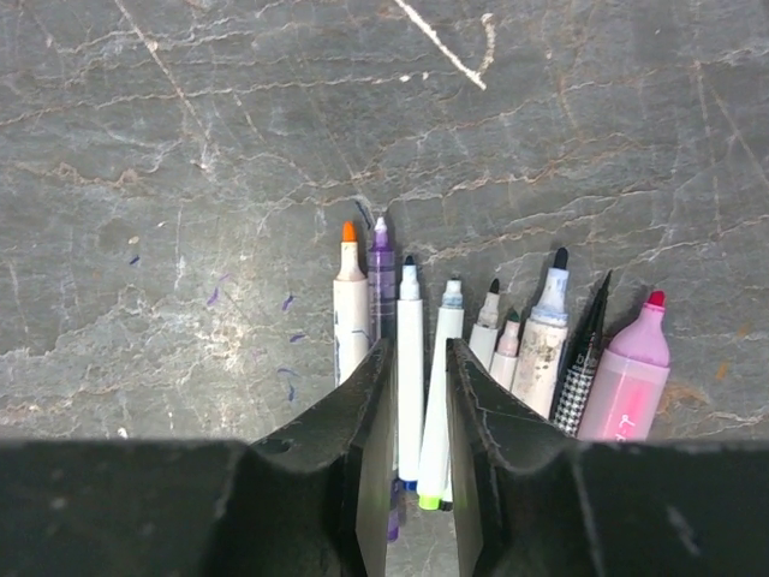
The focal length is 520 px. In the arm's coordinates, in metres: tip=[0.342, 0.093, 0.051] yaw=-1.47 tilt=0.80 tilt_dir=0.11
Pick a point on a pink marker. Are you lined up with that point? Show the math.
Pink marker: at (632, 373)
Where the gripper would land if lowered straight down: (422, 329)
Error right in the picture ≈ 0.073 m
Error up in the picture ≈ -0.014 m
Picture right, in the arm's axes = (cos(yaw), sin(yaw)) = (cos(-1.47), sin(-1.47)) = (0.101, -0.995)
Picture up, in the arm's axes = (-sin(yaw), cos(yaw)) = (0.995, 0.101)
Move = error right × picture right + error up × picture up = 0.073 × (0.101, -0.995) + (-0.014) × (0.995, 0.101) = (-0.007, -0.074) m
New position = tip + move = (0.342, 0.093) + (-0.007, -0.074) = (0.335, 0.019) m
Distance to move = √((-0.007)² + (-0.074)²) = 0.074 m
Lined up (within 0.02 m)? 0.074 ≥ 0.02, so no
